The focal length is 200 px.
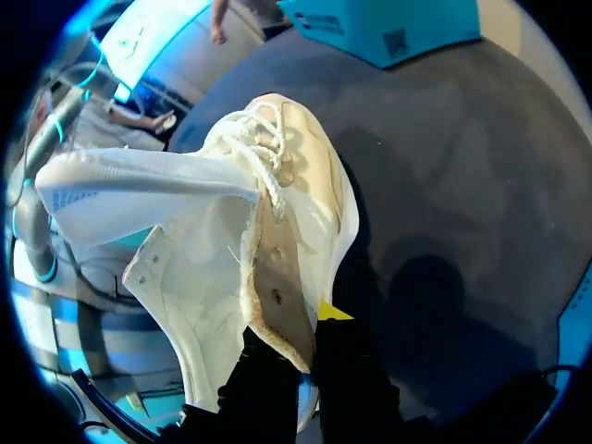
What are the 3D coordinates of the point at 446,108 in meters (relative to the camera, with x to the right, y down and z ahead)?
(0.164, -0.143, 0.158)

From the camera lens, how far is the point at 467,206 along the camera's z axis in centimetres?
13.8

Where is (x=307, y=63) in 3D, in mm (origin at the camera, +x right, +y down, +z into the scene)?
(-4, -336, 294)

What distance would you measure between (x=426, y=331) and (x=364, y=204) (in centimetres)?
13.9

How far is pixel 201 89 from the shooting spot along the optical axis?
1.309 meters

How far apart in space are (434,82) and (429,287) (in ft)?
0.847

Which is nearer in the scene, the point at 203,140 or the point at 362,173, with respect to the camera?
the point at 362,173

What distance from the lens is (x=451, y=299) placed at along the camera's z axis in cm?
13.0

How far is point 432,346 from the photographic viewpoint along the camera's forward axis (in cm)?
12.7

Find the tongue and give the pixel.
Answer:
(138, 185)

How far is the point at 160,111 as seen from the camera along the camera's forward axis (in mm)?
1237

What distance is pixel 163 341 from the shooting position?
458 mm

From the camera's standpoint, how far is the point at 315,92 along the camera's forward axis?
0.258 metres

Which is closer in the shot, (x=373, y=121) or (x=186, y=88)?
(x=373, y=121)

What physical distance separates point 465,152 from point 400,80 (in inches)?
5.52

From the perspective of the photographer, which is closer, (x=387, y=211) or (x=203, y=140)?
(x=387, y=211)

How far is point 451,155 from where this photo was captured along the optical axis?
0.151 meters

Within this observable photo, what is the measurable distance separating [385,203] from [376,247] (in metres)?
0.043
